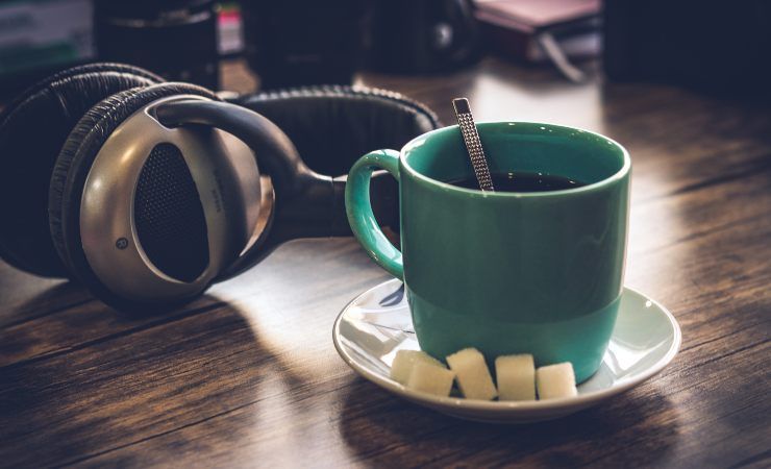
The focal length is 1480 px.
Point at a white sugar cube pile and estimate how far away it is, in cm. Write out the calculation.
Position in the image: (480, 379)
Edge pixels: (391, 369), (574, 384)
Size in the image = √((574 - 391)² + (384 - 369)²) = 184 px
Physical size ≈ 7.3 cm
Depth = focal length × physical size / size in the image = 1480 × 7.3 / 184 = 58.7 cm
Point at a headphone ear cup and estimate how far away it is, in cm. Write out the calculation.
Position in the image: (79, 173)
Edge pixels: (65, 263), (127, 90)
Size in the image = √((127 - 65)² + (263 - 90)²) = 184 px
Physical size ≈ 8.1 cm
Depth = focal length × physical size / size in the image = 1480 × 8.1 / 184 = 65.2 cm
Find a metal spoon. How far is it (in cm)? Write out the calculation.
Position in the image: (473, 143)
Edge pixels: (457, 98), (488, 190)
Size in the image = √((488 - 457)² + (190 - 98)²) = 97 px
Physical size ≈ 4.1 cm
Depth = focal length × physical size / size in the image = 1480 × 4.1 / 97 = 62.6 cm
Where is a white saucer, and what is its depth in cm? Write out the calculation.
Position in the image: (614, 376)
Edge pixels: (336, 345), (670, 361)
Size in the image = √((670 - 336)² + (361 - 345)²) = 334 px
Physical size ≈ 14.1 cm
Depth = focal length × physical size / size in the image = 1480 × 14.1 / 334 = 62.5 cm
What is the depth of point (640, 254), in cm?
75.9
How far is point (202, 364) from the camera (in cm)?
66.1
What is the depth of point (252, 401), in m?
0.629
